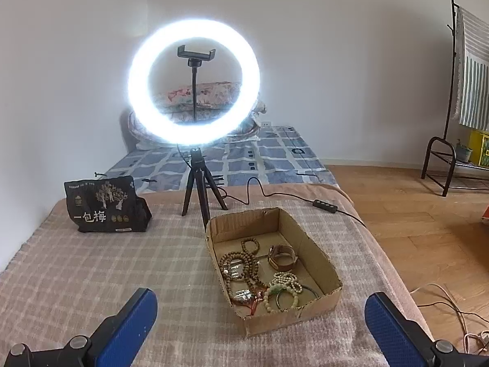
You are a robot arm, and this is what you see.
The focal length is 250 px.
[INFO] the cardboard box seen at (271, 227) physical width: 19 centimeters
[INFO] Euclidean the brown leather watch seen at (278, 251)–the cardboard box seen at (271, 227): 9 centimeters
